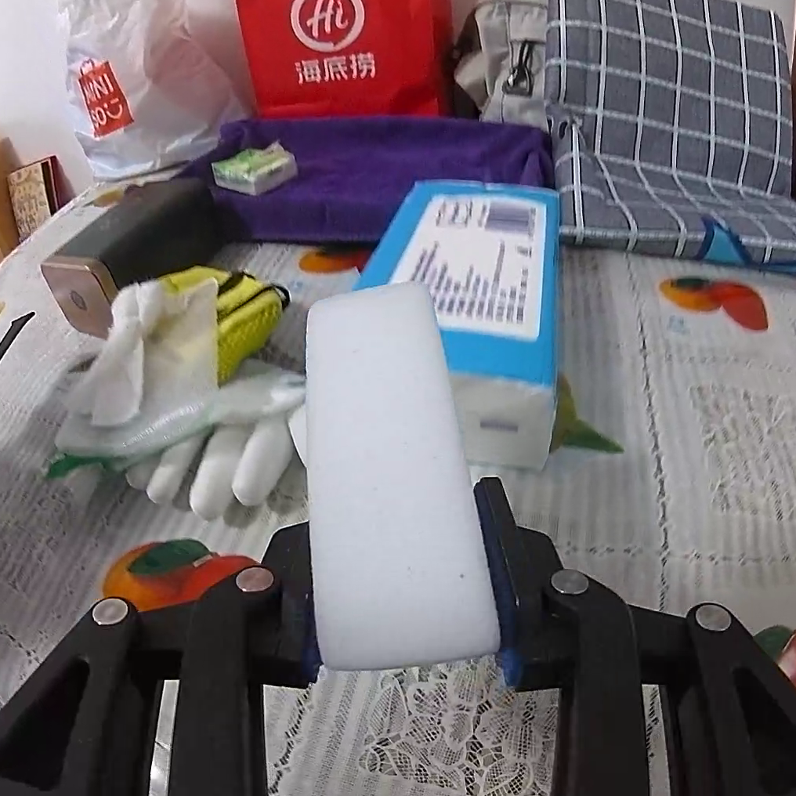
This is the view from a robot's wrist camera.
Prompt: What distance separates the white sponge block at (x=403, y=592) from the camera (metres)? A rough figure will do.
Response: 0.07

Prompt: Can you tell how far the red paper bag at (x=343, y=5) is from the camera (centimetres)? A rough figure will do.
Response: 40

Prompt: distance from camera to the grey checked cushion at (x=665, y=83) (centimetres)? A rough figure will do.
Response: 35

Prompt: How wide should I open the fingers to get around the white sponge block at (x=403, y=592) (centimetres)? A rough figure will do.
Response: 3

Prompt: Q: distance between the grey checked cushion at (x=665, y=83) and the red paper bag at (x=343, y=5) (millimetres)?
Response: 336

